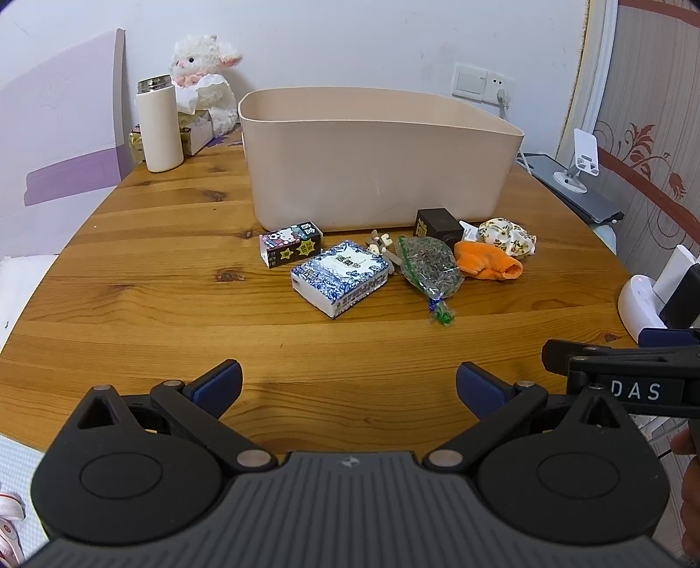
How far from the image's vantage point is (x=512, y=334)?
23.7cm

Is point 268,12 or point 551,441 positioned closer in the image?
point 551,441

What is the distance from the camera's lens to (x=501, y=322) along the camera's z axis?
9.65 inches

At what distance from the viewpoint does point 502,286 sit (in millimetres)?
279

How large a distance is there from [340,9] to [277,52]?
0.168 metres

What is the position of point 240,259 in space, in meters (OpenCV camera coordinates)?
(-0.099, -0.023, 0.280)

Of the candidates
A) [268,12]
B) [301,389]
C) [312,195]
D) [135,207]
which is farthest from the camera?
[268,12]

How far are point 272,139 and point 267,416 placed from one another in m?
0.198

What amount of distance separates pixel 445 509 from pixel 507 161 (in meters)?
0.333

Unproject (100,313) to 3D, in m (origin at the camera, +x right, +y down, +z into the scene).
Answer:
(-0.214, 0.024, 0.218)

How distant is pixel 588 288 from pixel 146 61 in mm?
912

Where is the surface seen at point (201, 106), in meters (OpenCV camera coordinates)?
(-0.278, -0.333, 0.495)

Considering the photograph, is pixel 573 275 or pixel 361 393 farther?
pixel 573 275

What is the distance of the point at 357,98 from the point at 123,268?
0.358 meters

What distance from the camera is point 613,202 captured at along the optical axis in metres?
0.658

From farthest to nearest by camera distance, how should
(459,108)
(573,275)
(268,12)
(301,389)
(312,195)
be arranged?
(268,12), (459,108), (573,275), (312,195), (301,389)

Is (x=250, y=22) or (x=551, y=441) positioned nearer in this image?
(x=551, y=441)

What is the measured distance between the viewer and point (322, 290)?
228 mm

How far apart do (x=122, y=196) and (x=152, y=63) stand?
1.371 ft

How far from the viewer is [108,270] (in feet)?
0.845

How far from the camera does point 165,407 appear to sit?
76mm

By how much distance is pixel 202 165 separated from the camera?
0.448 metres

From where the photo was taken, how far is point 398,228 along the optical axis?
1.086 ft
